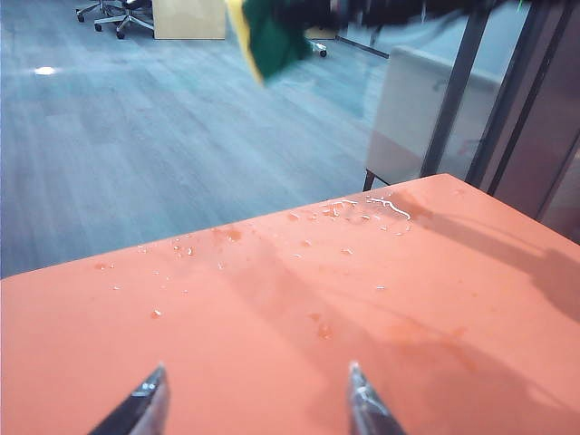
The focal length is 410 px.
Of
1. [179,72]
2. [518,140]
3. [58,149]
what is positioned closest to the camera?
[518,140]

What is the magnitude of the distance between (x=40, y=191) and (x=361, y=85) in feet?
9.555

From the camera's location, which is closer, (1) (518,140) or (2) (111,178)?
(1) (518,140)

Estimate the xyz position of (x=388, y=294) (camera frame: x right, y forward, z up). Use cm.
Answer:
(10.2, 46.3, -8.5)

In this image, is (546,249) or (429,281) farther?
(546,249)

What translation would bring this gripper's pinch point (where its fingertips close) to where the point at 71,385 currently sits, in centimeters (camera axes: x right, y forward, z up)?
(-17.1, 23.4, -9.5)

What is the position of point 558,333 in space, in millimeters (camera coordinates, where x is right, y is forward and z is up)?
(279, 442, -123)

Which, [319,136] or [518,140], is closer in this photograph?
[518,140]

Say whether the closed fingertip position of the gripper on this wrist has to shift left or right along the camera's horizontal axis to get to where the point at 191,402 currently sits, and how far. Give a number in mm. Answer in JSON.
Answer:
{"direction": "left", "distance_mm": 75}

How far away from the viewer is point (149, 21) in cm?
450.4

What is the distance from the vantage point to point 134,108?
2.757 m

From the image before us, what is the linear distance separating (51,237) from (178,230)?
0.464 meters

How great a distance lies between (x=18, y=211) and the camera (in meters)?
1.683

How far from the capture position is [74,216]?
1703 mm

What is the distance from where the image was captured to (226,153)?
92.77 inches

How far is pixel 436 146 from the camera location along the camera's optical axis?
0.839 m

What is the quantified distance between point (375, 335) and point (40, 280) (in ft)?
1.122

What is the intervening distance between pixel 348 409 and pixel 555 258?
15.54 inches

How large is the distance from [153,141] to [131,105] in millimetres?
609

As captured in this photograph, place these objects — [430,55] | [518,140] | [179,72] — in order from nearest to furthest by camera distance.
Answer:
[518,140] → [430,55] → [179,72]

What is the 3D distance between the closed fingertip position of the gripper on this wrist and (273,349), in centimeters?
29.8

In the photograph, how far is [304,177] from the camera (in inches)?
87.77

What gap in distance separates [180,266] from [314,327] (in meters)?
0.166

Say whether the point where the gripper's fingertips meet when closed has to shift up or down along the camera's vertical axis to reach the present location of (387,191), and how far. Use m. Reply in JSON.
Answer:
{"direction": "up", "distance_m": 0.082}

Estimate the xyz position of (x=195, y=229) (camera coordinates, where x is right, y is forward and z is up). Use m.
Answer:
(-0.426, 1.710, -0.047)

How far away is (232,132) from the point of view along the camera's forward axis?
2621 millimetres

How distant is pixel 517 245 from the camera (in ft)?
1.898
